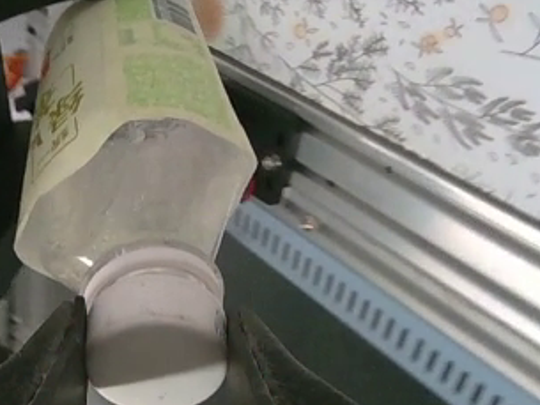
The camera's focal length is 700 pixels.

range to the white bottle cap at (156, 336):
140 millimeters.
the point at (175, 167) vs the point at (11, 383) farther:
The point at (175, 167).
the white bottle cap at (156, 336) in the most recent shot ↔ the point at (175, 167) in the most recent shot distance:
45 millimeters.
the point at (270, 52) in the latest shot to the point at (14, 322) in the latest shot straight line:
672 millimeters.
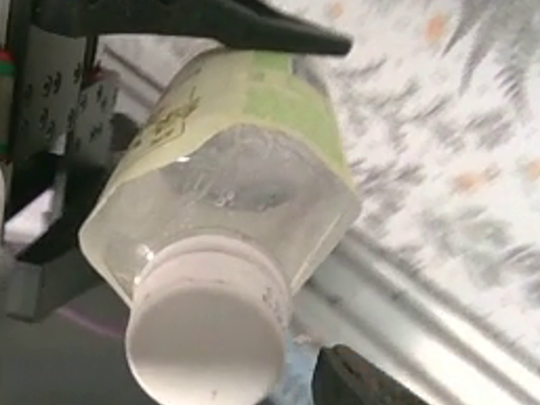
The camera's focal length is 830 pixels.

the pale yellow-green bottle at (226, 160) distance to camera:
180 millimeters.
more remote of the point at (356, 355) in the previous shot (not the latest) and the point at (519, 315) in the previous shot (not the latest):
The point at (356, 355) in the previous shot (not the latest).
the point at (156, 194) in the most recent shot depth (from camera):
183 millimeters.
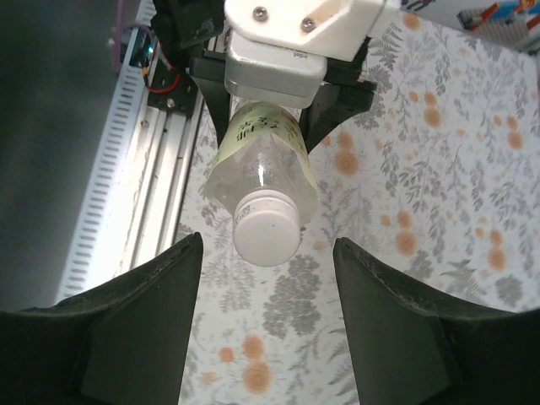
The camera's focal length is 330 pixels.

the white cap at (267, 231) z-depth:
142 millimeters.
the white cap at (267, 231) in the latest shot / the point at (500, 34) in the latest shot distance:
952 millimeters.
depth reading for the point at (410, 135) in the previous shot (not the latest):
525 millimeters.
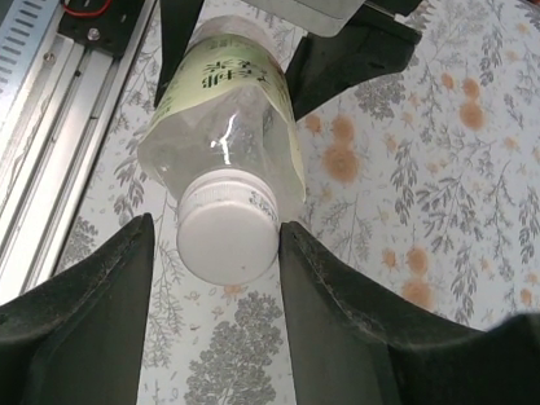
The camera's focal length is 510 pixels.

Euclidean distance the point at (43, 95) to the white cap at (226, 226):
400 millimeters.
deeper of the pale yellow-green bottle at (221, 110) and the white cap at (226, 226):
The pale yellow-green bottle.
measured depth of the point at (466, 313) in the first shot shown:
425 millimeters.
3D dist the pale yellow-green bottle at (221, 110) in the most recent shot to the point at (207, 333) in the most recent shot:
359 millimeters.
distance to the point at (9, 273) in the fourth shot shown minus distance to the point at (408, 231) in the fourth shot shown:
-180 millimeters.
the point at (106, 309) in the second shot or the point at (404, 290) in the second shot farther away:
The point at (106, 309) in the second shot.
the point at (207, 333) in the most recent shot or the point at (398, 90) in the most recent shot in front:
The point at (207, 333) in the most recent shot.
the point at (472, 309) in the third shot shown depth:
71 millimeters.
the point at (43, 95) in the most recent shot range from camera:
472 millimeters.
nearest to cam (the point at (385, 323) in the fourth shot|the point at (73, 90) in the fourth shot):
The point at (385, 323) in the fourth shot.
